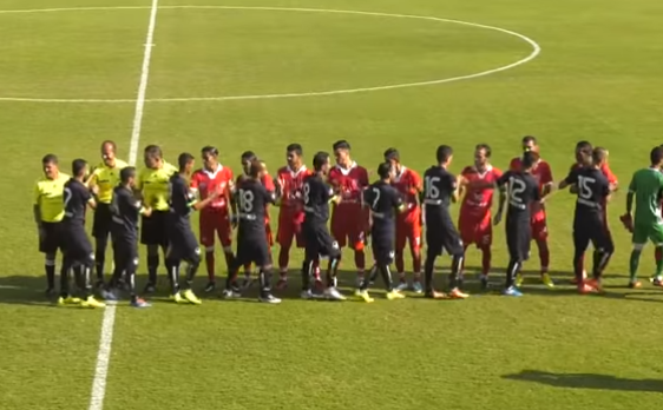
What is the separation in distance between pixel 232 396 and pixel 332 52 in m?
24.9

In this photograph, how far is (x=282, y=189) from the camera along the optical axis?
702 inches

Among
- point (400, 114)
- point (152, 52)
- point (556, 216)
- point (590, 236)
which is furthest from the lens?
point (152, 52)

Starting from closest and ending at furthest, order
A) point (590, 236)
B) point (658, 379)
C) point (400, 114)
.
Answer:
point (658, 379) → point (590, 236) → point (400, 114)

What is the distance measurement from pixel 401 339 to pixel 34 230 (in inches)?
292

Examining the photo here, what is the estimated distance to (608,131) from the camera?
28.1 m

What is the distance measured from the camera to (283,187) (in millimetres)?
17838

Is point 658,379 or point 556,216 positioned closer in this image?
point 658,379

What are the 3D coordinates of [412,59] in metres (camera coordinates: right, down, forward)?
(2.23, -4.01, 37.23)

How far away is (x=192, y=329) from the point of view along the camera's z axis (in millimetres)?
16319

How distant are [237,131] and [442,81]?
300 inches

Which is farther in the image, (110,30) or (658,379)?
(110,30)

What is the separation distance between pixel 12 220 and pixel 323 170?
6.51 m

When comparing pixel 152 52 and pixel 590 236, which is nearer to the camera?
pixel 590 236

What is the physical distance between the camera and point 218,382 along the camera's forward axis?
14.6 metres

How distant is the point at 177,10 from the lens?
4745 cm

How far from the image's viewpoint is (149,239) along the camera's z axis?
58.4ft

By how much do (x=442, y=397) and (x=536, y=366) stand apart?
1.50m

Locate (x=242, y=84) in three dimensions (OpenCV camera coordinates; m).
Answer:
(-2.20, -2.98, 33.29)

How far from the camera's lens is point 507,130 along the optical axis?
1114 inches

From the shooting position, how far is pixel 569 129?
28400 millimetres

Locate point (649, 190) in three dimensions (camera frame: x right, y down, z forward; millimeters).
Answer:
(4143, -192, 17650)

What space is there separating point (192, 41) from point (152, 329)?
24.8 meters
